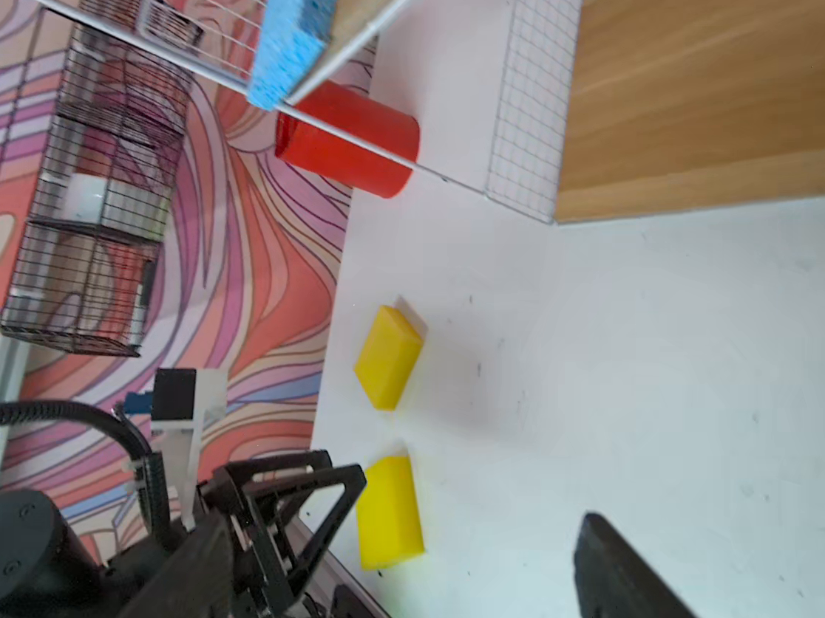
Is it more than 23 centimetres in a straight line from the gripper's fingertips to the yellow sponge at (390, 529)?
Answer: Yes.
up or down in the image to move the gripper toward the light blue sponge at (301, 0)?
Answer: up
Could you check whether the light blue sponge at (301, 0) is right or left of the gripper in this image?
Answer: left
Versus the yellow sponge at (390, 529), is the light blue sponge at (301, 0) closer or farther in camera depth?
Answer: closer
